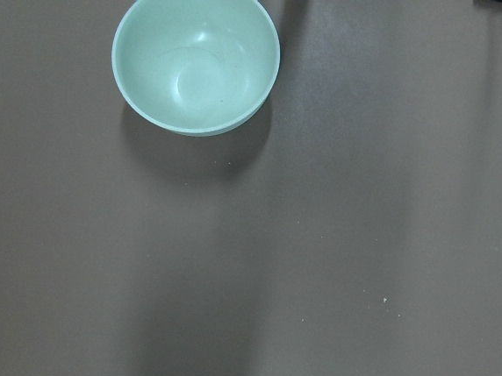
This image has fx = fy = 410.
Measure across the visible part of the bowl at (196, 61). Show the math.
Physical size ≈ 13.1 cm
Edges: (112, 67), (277, 67)
Size in pixels = 277 - 112 = 165 px
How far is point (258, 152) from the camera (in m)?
0.371
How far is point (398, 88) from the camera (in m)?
0.384
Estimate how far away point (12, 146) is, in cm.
36.7
